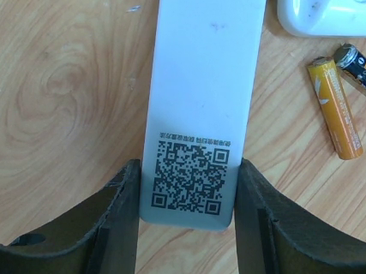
Operator: How much distance separates the camera from the white remote control @ (208, 68)? Report lengths in cm. No need to be exact.
Robot: 12 centimeters
Operator: distance from camera to the surface at (15, 182)? Report lengths in cm. No need to be exact.
Robot: 15 centimeters
Operator: Could you estimate how far the surface at (355, 27) is from the camera? Report lengths in cm. No need to be exact.
Robot: 13 centimeters
Operator: Let me know the depth of the surface at (217, 199). Report lengths in cm. No need to be exact.
Robot: 13 centimeters
Operator: I want to know how far the gold-orange battery @ (334, 108) is from the camera. Report lengths in cm. No need to be exact.
Robot: 15 centimeters
